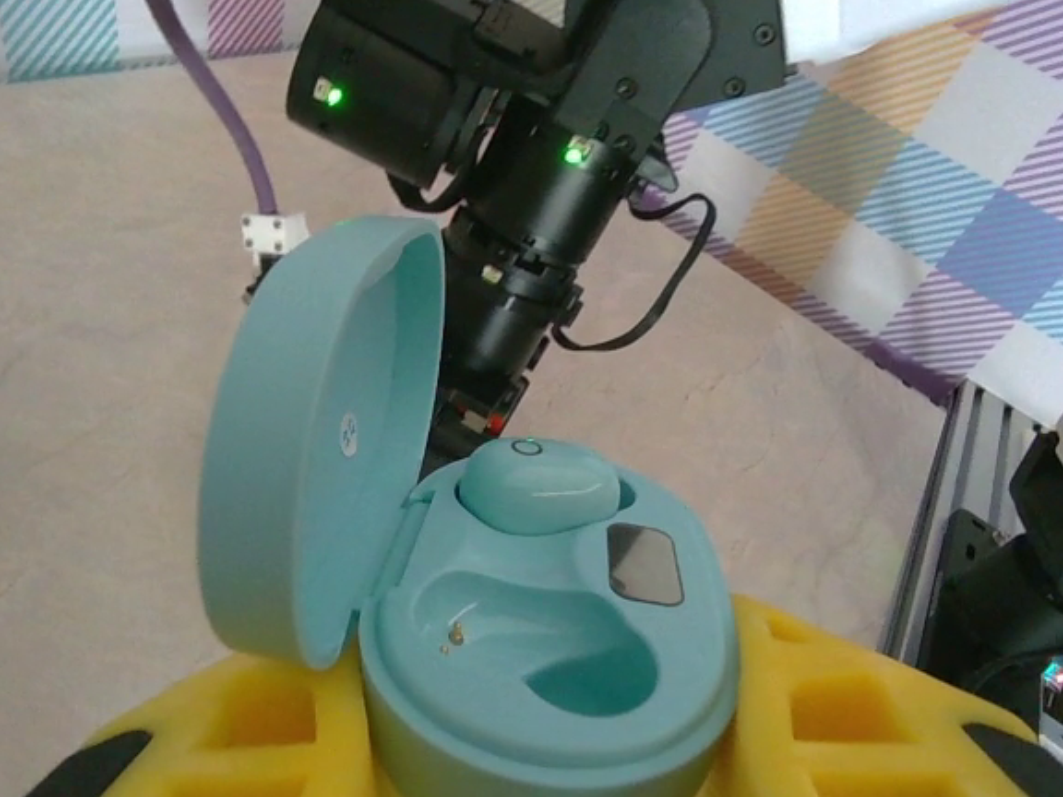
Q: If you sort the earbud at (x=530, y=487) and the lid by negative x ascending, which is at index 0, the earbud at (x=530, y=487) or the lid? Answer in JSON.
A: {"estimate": "the earbud"}
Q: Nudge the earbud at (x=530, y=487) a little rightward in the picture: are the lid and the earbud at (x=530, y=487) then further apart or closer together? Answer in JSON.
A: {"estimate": "further apart"}
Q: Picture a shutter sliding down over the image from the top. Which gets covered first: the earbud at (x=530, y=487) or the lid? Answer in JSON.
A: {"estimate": "the lid"}
